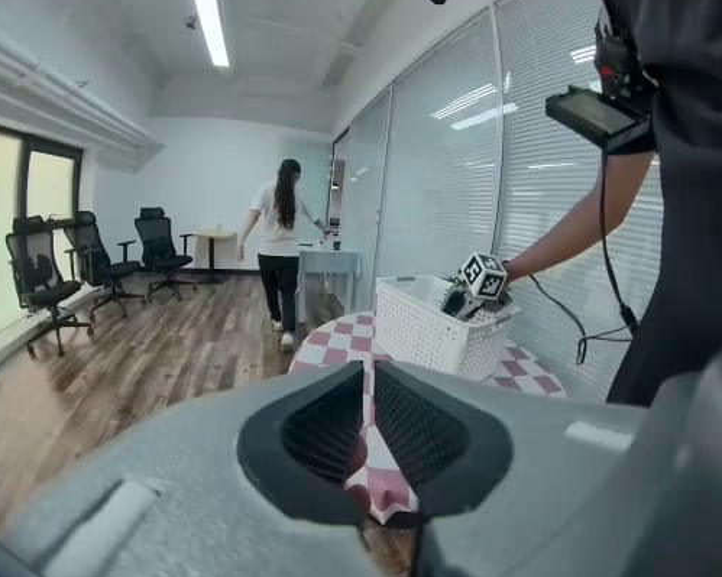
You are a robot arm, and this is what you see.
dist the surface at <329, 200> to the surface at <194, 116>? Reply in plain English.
Approximately 2.65 meters.
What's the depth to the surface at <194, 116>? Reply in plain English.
Maybe 2.31 meters.
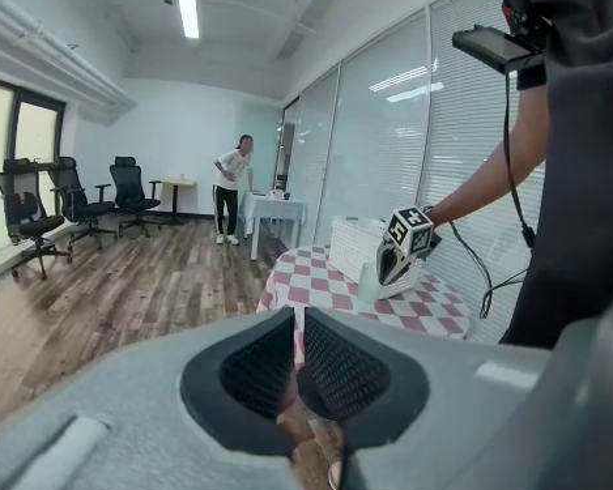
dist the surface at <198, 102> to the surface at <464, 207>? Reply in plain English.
Approximately 4.07 meters.
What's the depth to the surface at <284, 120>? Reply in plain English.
Maybe 3.36 meters.
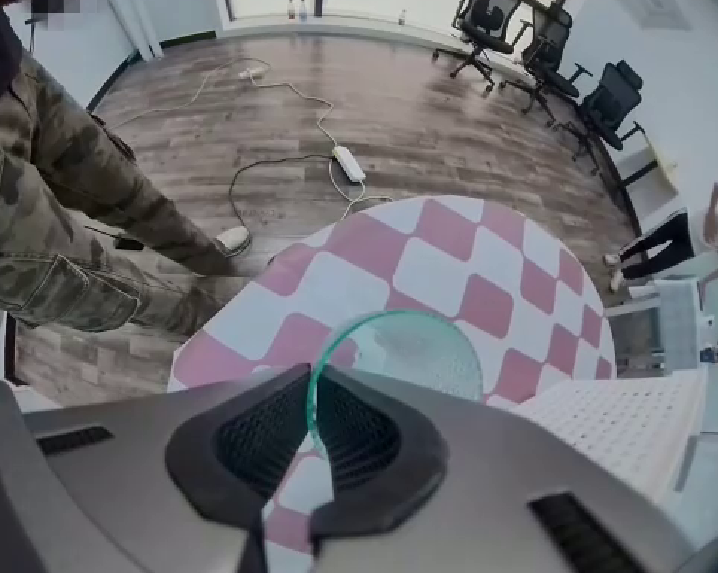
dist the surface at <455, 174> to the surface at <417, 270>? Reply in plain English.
Approximately 1.27 meters.
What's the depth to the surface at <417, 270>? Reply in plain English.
Maybe 0.27 meters.
